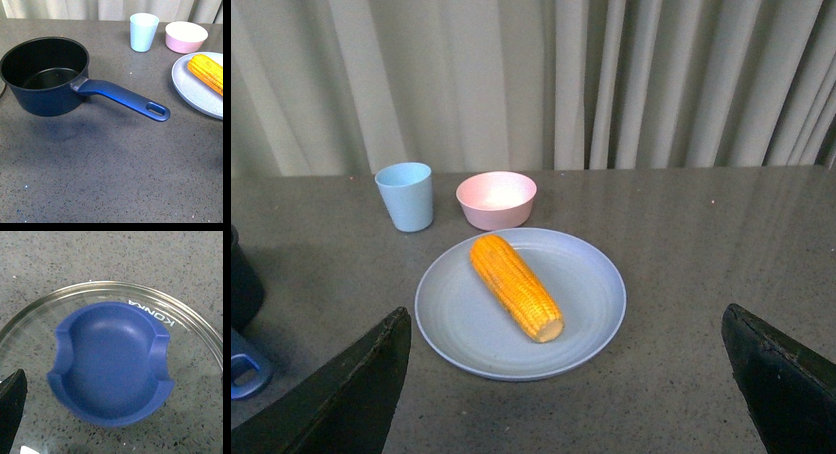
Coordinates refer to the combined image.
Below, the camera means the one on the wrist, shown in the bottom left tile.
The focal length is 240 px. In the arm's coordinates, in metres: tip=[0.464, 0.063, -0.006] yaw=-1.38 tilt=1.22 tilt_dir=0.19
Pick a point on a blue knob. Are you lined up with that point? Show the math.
Blue knob: at (110, 364)
Spot straight below the gripper: (119, 385)
Offset right in the picture ~ -0.004 m
Offset up in the picture ~ 0.011 m
Picture right, in the arm's axes = (cos(yaw), sin(yaw)) = (cos(-1.38), sin(-1.38)) = (0.190, -0.982)
Picture up, in the arm's axes = (-sin(yaw), cos(yaw)) = (0.982, 0.190)
Move = offset right * picture right + offset up * picture up = -0.004 * (0.190, -0.982) + 0.011 * (0.982, 0.190) = (0.010, 0.006) m
New position = tip + move = (0.464, 0.063) + (0.010, 0.006) = (0.474, 0.069) m
Length of the move = sqrt(0.010**2 + 0.006**2) = 0.012 m
Lined up (within 0.02 m)? 0.012 < 0.02, so yes
